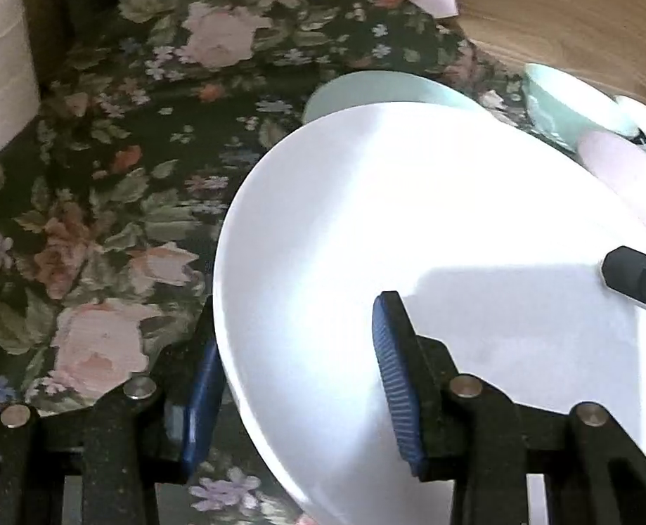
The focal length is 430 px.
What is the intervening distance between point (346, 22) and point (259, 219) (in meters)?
0.228

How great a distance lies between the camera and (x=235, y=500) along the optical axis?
162 mm

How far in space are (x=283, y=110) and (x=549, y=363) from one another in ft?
0.833

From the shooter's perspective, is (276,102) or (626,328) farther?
(276,102)

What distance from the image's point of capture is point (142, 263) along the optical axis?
211 mm

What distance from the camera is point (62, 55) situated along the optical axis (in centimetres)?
26.4

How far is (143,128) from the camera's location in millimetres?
272

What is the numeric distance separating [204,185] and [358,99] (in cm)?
15.1

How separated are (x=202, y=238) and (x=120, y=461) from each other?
7.01 inches

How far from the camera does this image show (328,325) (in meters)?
0.126

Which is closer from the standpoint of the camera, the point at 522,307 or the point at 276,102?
the point at 522,307

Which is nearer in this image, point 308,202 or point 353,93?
point 308,202

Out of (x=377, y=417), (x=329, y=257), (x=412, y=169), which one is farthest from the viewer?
(x=412, y=169)

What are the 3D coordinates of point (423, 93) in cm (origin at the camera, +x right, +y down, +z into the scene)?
(8.9, -14.4, 34.7)

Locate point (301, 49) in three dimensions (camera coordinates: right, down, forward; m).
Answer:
(-0.015, -0.155, 0.288)

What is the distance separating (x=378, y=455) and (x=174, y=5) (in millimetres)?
282

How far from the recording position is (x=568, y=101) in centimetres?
41.9

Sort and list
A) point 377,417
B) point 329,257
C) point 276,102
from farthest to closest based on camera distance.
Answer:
point 276,102
point 329,257
point 377,417

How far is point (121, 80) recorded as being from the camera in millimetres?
271

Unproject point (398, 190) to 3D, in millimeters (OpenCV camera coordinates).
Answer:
(28, -26, 158)

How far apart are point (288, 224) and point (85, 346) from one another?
12.1 centimetres

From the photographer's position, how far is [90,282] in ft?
0.646

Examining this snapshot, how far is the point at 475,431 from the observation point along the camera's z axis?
0.225 feet
